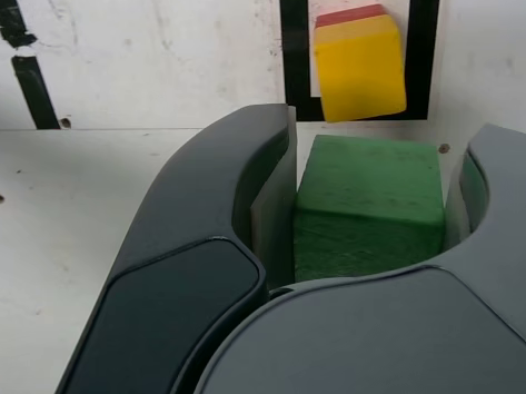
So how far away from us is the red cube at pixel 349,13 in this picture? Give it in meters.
0.255 m

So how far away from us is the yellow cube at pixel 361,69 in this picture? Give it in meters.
0.227 m

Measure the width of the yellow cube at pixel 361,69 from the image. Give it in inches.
1.7 in

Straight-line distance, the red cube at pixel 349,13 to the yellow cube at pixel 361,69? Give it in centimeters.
4.8 cm

